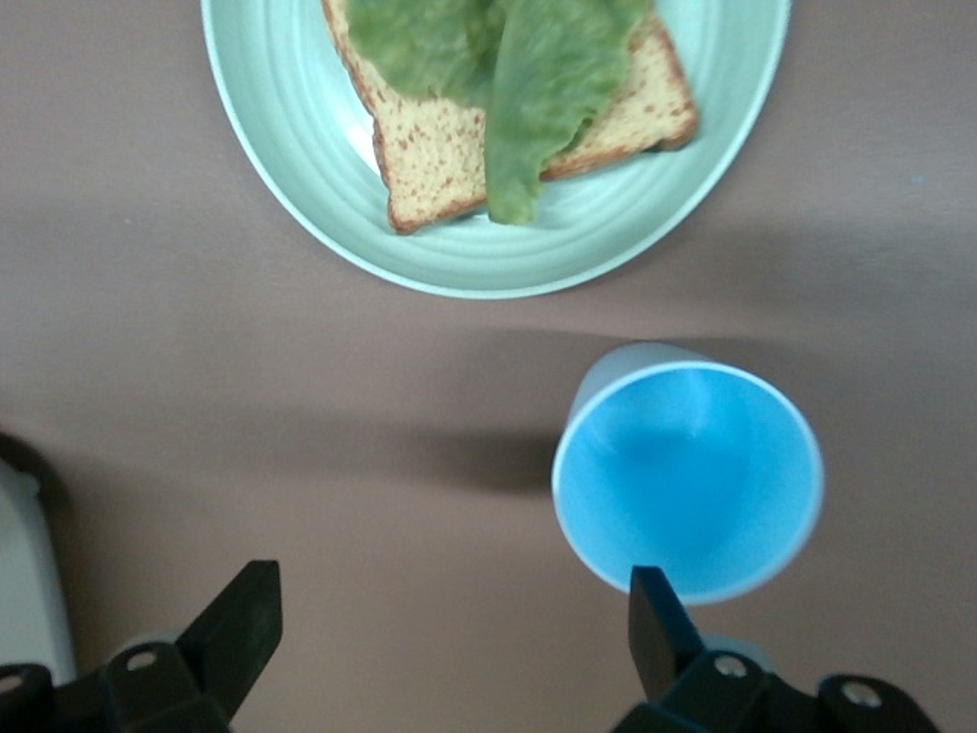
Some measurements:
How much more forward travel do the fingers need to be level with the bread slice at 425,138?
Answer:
Close to 6.1 centimeters.
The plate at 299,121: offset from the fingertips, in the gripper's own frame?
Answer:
Using the gripper's own axes, the move from the fingertips to the plate at 299,121 is 6.5 centimeters to the left, 15.3 centimeters up and 7.7 centimeters forward.
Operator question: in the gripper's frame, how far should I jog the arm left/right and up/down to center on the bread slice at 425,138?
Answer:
Aligning the claw with the bread slice at 425,138 in the end effector's frame takes 1.4 centimeters to the left and 14.2 centimeters up.
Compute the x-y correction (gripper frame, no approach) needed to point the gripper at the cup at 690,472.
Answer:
9.1 centimeters to the right and 1.5 centimeters up should do it.
